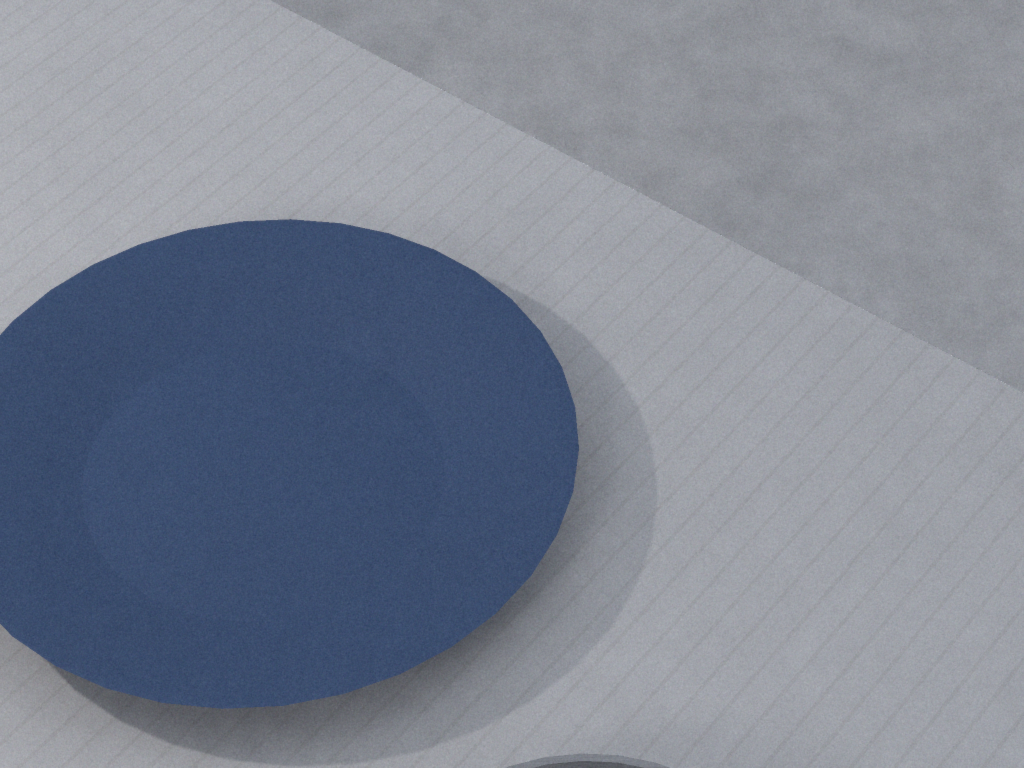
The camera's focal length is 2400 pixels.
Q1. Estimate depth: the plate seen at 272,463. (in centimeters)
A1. 97.3

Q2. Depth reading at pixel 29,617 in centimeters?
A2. 90.2

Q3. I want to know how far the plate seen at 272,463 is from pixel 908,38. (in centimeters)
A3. 174.6

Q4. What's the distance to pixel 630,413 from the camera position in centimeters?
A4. 99.4

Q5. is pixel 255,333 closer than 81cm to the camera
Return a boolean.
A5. False

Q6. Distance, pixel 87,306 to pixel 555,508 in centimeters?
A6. 22.7

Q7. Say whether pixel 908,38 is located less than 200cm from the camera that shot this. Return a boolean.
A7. False

